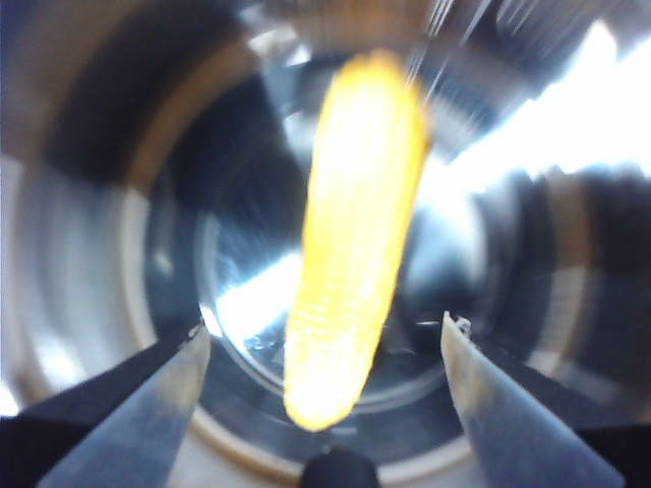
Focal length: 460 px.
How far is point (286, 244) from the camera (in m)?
0.231
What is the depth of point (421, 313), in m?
0.232
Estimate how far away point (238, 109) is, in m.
0.204
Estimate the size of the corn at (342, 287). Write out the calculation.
True size ~ 15.1 cm
Endpoints: (314, 430), (389, 53)
Apparent size = sqrt((389 - 314)**2 + (430 - 53)**2) = 384 px
